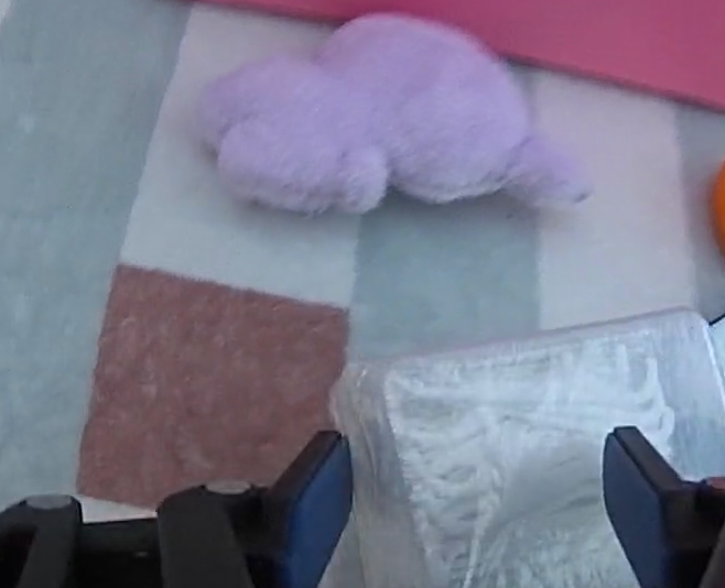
Which one's further back, the spot at [132, 182] or the spot at [567, 472]? Tell me briefly.
=> The spot at [132, 182], by depth.
does the spot at [209, 367] exceed 20 in in distance from the camera
(yes/no)
=> no
How far is the spot at [548, 347] to the spot at [209, 367]? A rough figure will do. Tell me briefly.
=> 4 in
How far apart, point to point, are the spot at [186, 155] and the spot at [380, 265]? A rough figure will do. Tell me briefly.
=> ~3 in
